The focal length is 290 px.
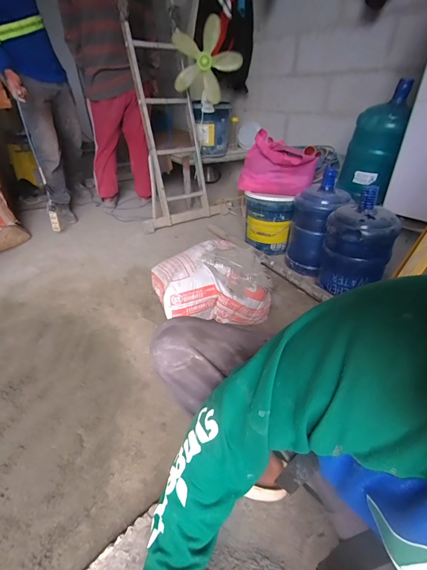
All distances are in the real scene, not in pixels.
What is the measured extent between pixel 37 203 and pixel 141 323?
71.85 inches

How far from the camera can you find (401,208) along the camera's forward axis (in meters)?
1.244

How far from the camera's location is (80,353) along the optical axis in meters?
1.001

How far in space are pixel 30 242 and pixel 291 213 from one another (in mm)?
1534

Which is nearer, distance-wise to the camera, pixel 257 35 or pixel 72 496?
pixel 72 496

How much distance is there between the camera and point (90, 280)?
4.516 ft

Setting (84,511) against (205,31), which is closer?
(84,511)

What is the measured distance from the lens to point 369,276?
103.7 cm

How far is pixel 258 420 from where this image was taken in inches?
10.39

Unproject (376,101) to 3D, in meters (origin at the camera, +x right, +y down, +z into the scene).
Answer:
(0.845, -0.952, 1.492)

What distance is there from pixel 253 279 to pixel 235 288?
8.3 cm

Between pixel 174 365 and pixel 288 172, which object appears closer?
pixel 174 365

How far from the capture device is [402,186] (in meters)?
1.186

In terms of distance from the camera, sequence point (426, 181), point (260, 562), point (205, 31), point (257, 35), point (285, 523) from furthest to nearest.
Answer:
point (257, 35), point (205, 31), point (426, 181), point (285, 523), point (260, 562)

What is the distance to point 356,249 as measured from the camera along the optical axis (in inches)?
40.08

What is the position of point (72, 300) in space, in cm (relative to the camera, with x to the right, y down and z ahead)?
(-61.3, 6.6, 124.7)

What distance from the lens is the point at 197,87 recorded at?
1732mm

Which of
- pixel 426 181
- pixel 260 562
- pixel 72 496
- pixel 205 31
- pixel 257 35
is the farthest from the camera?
pixel 257 35

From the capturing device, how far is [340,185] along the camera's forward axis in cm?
133.5

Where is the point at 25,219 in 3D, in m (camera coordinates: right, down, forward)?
(-1.404, -0.489, 2.146)

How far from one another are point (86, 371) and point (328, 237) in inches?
39.25

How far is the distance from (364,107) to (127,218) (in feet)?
5.154

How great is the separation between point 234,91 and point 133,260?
1453mm
